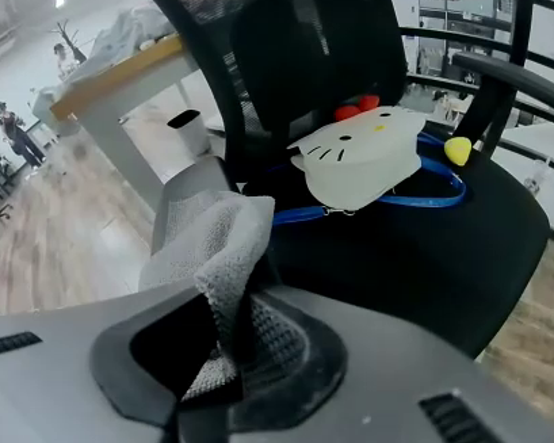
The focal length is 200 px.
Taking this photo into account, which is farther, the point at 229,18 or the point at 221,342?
the point at 229,18

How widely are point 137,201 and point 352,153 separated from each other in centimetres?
131.6

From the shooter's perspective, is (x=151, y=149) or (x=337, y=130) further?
(x=151, y=149)

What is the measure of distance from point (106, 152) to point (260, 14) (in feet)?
1.10

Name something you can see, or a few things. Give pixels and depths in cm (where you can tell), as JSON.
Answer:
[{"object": "cloth", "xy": [205, 248]}, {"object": "chair", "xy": [259, 31], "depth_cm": 23.8}]

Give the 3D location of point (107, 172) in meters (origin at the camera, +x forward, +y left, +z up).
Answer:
(1.426, 1.529, 0.390)

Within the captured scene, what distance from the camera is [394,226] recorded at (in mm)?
322

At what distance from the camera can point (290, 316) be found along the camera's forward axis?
3.15 inches

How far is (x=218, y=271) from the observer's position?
0.09 m

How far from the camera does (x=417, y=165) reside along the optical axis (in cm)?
34.7

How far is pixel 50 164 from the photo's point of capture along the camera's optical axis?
1.99 m

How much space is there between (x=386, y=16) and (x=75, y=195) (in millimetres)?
2368

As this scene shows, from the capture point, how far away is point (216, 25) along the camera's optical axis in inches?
8.19

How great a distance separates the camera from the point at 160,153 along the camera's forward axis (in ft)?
4.67

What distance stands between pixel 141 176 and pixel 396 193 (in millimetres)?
447

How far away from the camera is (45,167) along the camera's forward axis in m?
2.01

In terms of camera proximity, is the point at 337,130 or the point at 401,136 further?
the point at 337,130

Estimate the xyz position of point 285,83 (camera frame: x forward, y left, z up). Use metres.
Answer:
(0.304, -0.024, 0.232)
